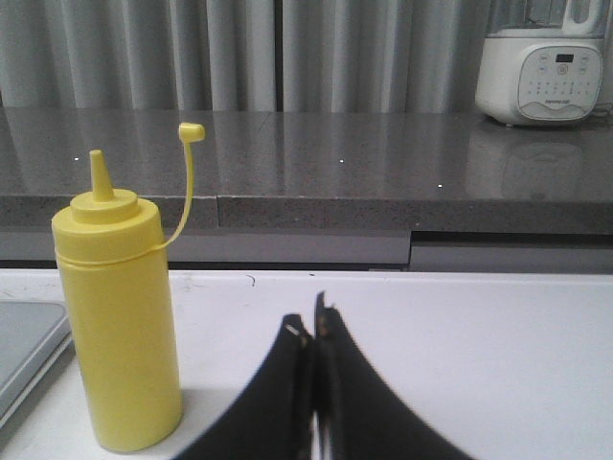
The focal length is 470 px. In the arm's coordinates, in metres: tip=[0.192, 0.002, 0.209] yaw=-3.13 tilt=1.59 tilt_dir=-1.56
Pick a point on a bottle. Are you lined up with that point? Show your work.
Bottle: pixel (111, 258)
Going straight down, the gripper lands: below the image
Gap right in the image ≈ -0.115 m
Gap up in the image ≈ 0.147 m
Image right, in the arm's axes = (cos(yaw), sin(yaw)) = (cos(-3.13), sin(-3.13)) = (-1.000, -0.012)
Image up, in the arm's axes = (-sin(yaw), cos(yaw)) = (0.012, -1.000)
Move = gap right · image right + gap up · image up = -0.115 · (-1.000, -0.012) + 0.147 · (0.012, -1.000) = (0.117, -0.146) m
New position = tip + move = (0.192, 0.002) + (0.117, -0.146) = (0.309, -0.144) m
Length of the move = √(0.117² + (-0.146)²) = 0.187 m
Lined up (within 0.02 m)? 0.187 ≥ 0.02, so no
